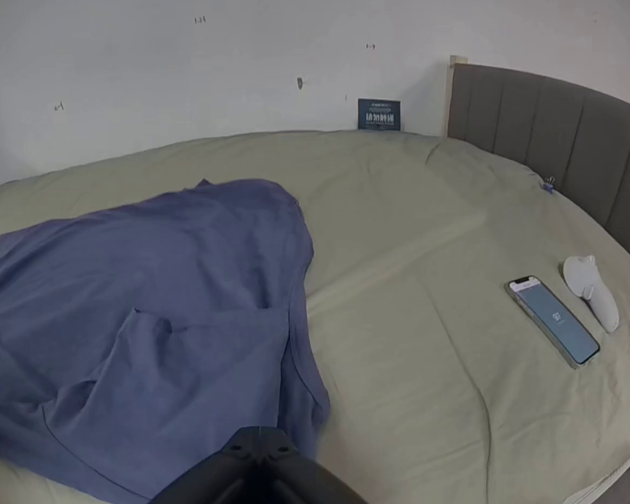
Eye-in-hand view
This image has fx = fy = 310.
What is the distance between the camera and the surface at (100, 445)?
Answer: Around 6.0 in.
Tell me how far into the scene the surface at (84, 178) sits, measured from the camera.
Answer: That's 28.6 in.
Report the depth value at the surface at (290, 363).
Answer: It's 9.3 in away.
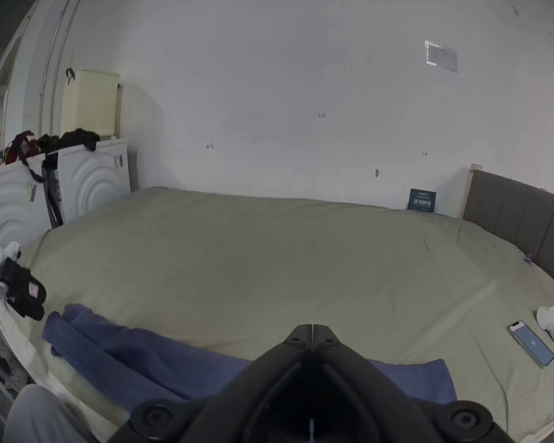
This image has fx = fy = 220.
What is the distance between the camera and the surface at (385, 187)?
Answer: Around 44.9 in.
Tell me how far into the scene the surface at (357, 227) sits, measured from the camera.
Answer: That's 31.2 in.
Report the depth value at the surface at (385, 41).
Answer: It's 34.1 in away.
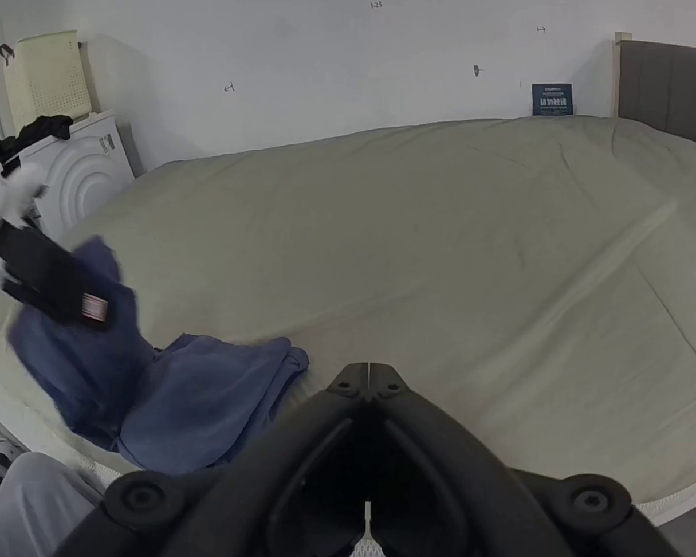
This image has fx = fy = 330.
What is the distance between the camera and the surface at (505, 239)?
Answer: Around 16.8 in.
Tell me how far into the scene the surface at (506, 376) sits, measured from the camera.
Answer: That's 10.7 in.
Report the depth value at the surface at (479, 181).
Answer: It's 23.0 in away.
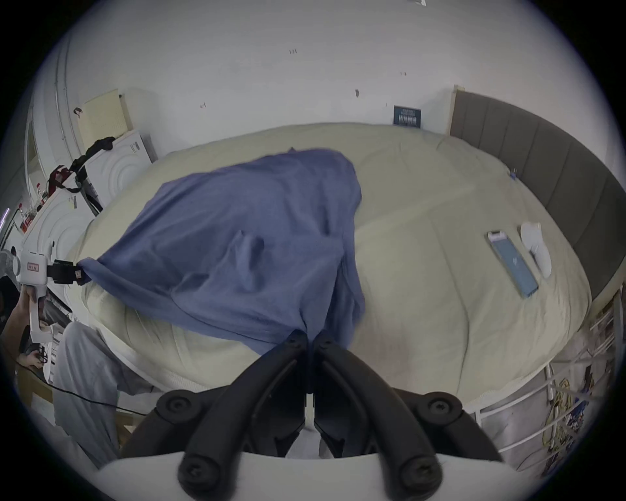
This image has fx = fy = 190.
What is the distance between the camera and the surface at (369, 281)?
Answer: Around 8.5 in.
Tell me how far into the scene the surface at (341, 321) sits, measured from the camera.
Answer: That's 6.6 in.
Report the depth value at the surface at (398, 202).
Answer: It's 12.2 in away.
